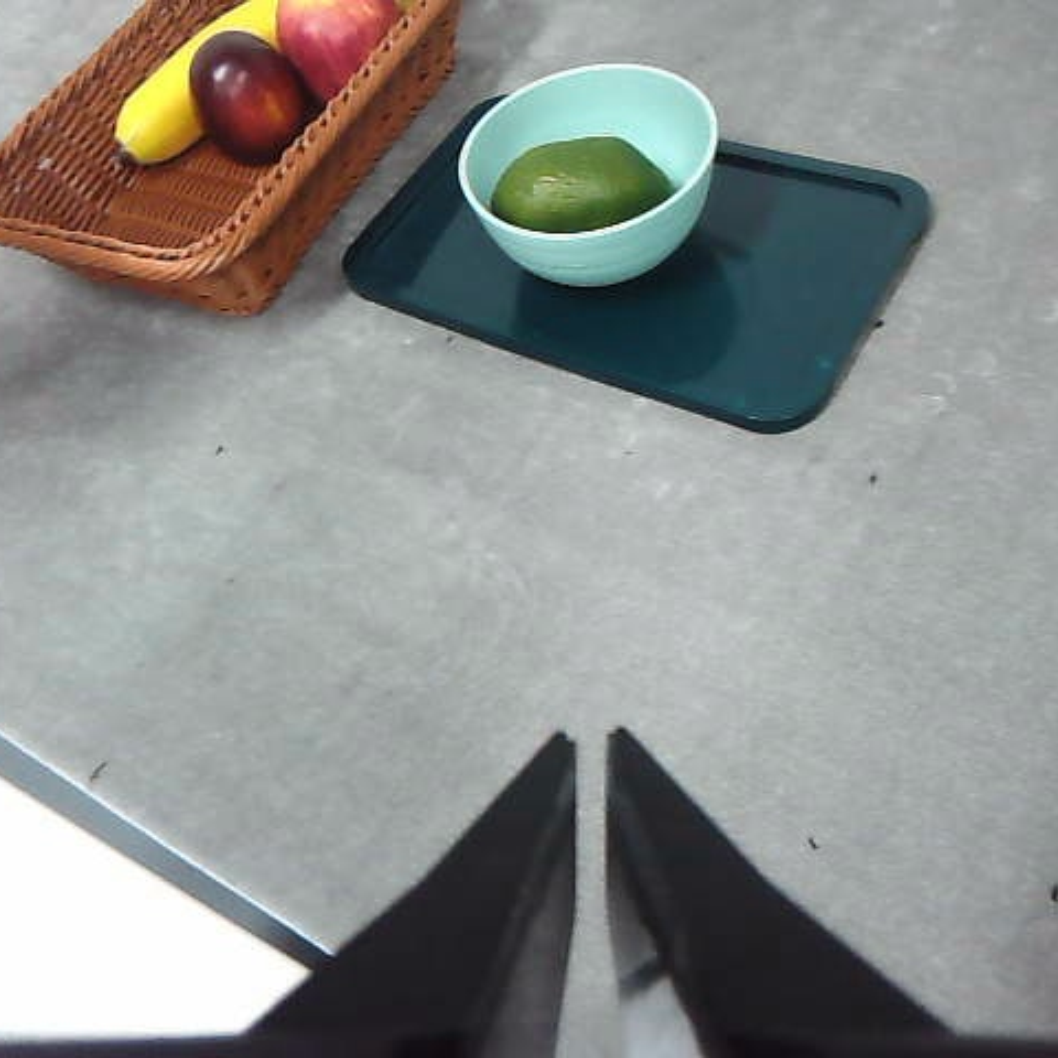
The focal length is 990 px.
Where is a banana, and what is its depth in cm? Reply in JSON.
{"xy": [184, 87], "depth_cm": 56.4}
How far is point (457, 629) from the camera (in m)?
0.400
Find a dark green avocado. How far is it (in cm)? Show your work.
Location: (578, 184)
Edge pixels: (492, 197), (662, 173)
Span in pixels = √((662 - 492)² + (197 - 173)²) = 172 px
Actual span ≈ 8.1 cm
Distance from the camera = focal length × actual span / span in pixels = 990 × 8.1 / 172 = 46.6 cm
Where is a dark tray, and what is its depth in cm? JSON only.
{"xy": [787, 287], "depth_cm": 46.6}
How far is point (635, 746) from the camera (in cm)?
11.6
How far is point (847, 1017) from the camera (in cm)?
6.7
